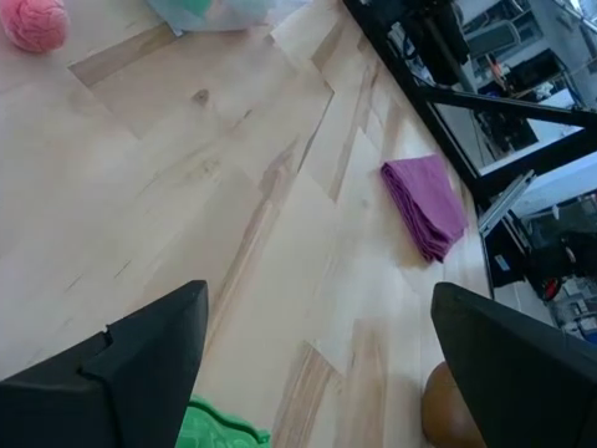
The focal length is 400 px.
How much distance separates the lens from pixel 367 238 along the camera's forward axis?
0.351 metres

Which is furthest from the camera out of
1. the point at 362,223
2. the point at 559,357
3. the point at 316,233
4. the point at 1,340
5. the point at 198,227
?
the point at 362,223

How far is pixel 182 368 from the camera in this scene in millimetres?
85

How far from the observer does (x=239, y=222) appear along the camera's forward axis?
22.9 centimetres

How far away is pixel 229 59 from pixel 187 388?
0.862ft

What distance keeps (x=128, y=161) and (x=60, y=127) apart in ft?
0.102

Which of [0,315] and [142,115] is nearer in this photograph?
[0,315]

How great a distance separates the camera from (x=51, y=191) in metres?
0.151

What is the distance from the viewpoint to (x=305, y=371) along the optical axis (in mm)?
220

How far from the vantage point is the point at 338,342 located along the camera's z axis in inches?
10.02

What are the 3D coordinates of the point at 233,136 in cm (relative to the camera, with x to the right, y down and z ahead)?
(-4.2, -5.7, 26.0)

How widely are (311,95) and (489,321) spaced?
13.30 inches

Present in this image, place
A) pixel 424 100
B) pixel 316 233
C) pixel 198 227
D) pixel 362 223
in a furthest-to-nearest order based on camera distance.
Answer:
pixel 424 100, pixel 362 223, pixel 316 233, pixel 198 227

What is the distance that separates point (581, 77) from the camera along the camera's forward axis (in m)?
2.862

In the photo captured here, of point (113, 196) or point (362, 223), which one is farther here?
point (362, 223)

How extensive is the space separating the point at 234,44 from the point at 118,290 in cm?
23.1

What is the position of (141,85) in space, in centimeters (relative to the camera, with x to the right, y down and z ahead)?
(-8.5, -7.4, 21.4)

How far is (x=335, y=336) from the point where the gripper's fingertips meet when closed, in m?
0.155

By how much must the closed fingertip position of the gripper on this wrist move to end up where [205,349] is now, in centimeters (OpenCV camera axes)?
(-4.8, 3.4, 6.6)

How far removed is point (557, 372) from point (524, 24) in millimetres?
3682

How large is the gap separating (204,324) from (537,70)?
3.571 m

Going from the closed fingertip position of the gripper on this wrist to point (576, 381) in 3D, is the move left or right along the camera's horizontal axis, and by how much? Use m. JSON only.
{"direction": "right", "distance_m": 0.036}

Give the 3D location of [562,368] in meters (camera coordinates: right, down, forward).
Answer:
(0.042, 0.023, 0.064)

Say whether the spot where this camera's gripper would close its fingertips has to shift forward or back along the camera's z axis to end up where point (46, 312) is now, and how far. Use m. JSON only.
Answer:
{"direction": "forward", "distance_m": 0.023}

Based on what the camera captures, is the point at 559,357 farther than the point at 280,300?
No

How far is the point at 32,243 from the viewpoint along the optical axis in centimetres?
13.8

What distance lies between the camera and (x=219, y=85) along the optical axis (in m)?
0.272
